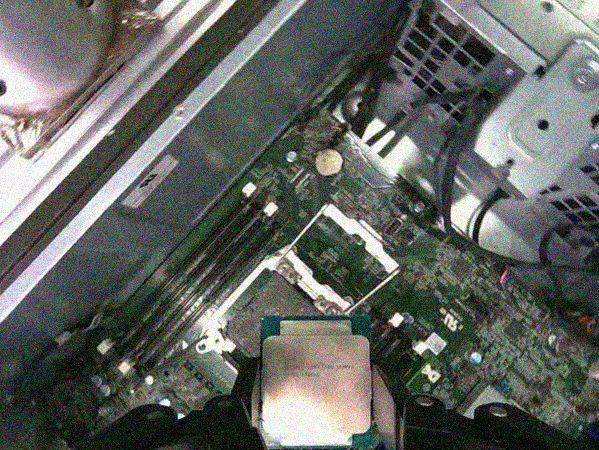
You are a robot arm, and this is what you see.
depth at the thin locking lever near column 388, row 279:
27.5 cm
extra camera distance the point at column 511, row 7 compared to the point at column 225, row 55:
7.5 cm
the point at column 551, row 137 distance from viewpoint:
20.6 cm
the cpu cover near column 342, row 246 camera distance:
28.3 cm
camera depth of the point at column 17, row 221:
30.6 cm
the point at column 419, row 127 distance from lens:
30.4 cm
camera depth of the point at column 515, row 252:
29.7 cm
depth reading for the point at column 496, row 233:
29.8 cm
